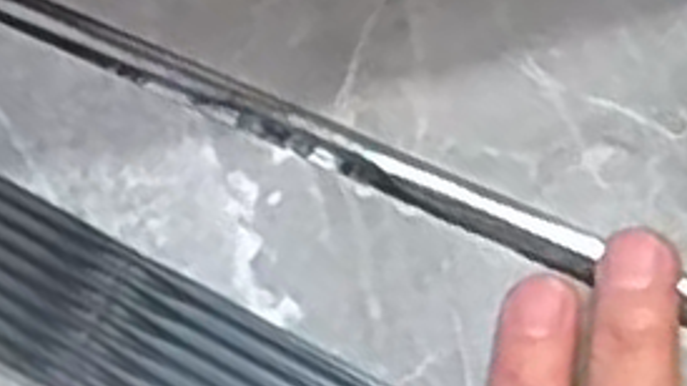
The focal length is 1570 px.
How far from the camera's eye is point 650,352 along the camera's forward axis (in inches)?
11.24

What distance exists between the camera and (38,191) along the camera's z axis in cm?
32.3

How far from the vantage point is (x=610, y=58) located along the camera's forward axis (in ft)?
1.04

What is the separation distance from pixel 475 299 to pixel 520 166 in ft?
0.09

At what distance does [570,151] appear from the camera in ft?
1.03

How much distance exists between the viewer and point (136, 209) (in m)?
0.32

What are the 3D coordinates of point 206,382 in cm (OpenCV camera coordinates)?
(-2.7, 3.7, 31.2)

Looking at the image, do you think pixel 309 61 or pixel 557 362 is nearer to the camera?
pixel 557 362

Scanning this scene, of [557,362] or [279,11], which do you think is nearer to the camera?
[557,362]

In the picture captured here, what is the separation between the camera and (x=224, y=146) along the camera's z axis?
0.32 metres

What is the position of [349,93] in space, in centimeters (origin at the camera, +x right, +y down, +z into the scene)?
(0.1, -2.0, 32.1)

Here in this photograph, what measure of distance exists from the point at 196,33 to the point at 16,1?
40 mm

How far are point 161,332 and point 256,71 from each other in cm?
5.7

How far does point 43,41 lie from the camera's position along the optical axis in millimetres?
330

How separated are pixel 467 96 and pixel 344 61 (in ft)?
0.09

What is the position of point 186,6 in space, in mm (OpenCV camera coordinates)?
(-33, -39, 329)

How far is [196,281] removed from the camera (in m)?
0.32

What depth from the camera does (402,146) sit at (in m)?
0.32

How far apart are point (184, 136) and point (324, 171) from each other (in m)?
0.03
